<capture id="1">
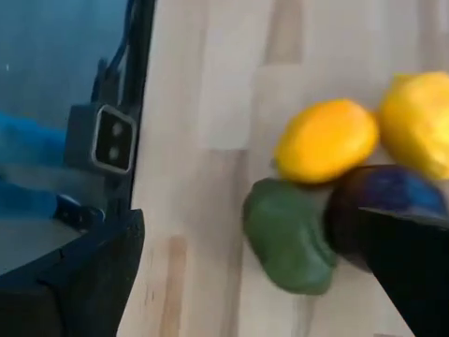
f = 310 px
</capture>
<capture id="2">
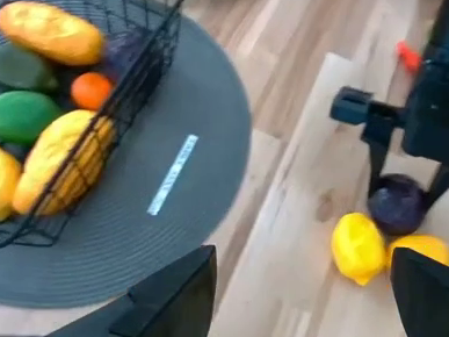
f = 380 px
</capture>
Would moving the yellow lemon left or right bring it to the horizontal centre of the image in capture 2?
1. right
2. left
2. left
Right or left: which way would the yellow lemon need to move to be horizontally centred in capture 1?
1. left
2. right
1. left
